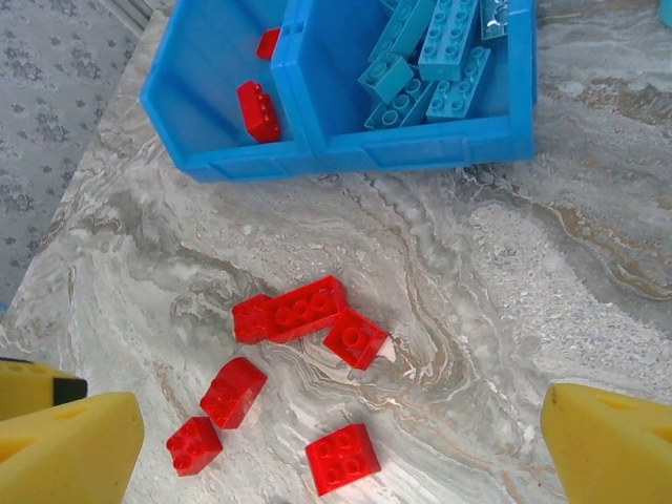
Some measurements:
<question>If the red lego at <343, 457> had been mistakenly moved to exactly where the small blue brick at <448, 39> is, which way would it need to go back in the image, right or left?
(A) left
(B) right</question>
<answer>(A)</answer>
<question>In the camera's image, would moving the small blue brick at <448, 39> straight to the right head it toward the red lego at <343, 457>?
(A) yes
(B) no</question>
<answer>(B)</answer>
